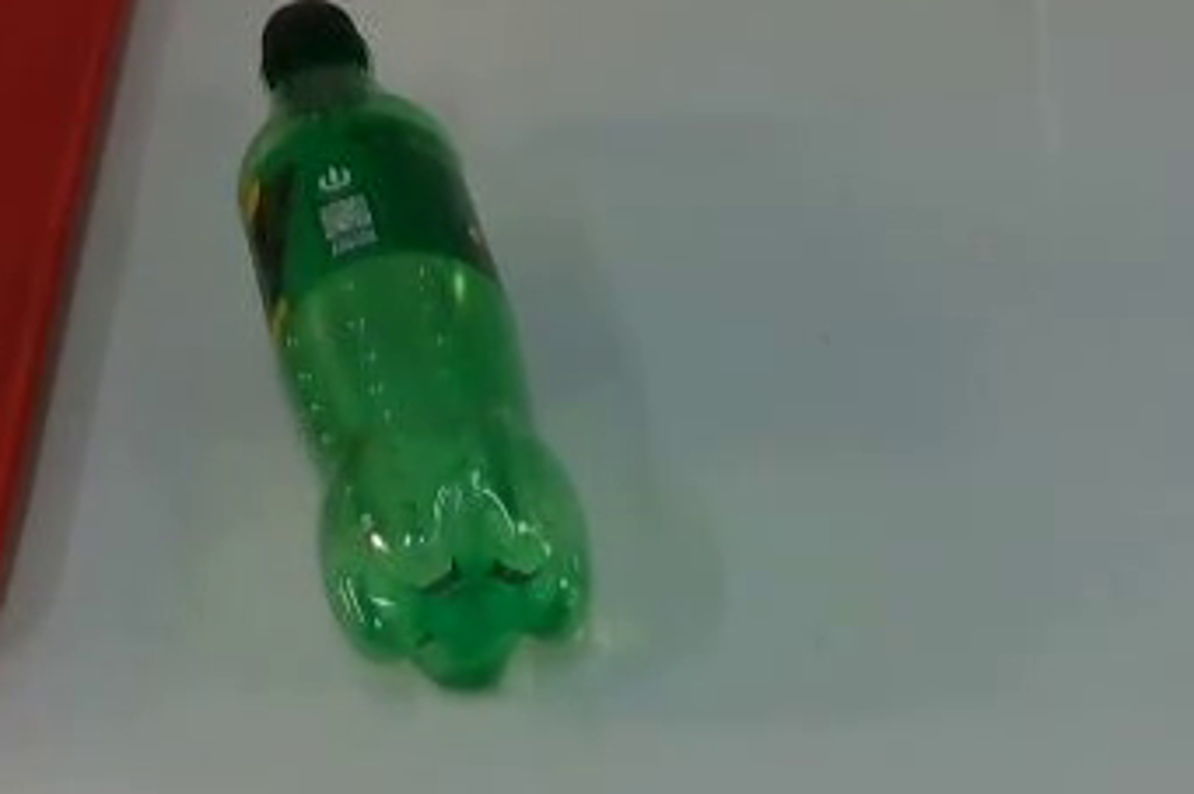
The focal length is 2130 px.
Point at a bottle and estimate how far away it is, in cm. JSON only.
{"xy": [449, 512], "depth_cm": 47.7}
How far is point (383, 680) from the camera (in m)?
0.507
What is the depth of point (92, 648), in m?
0.515
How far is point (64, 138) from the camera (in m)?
0.639
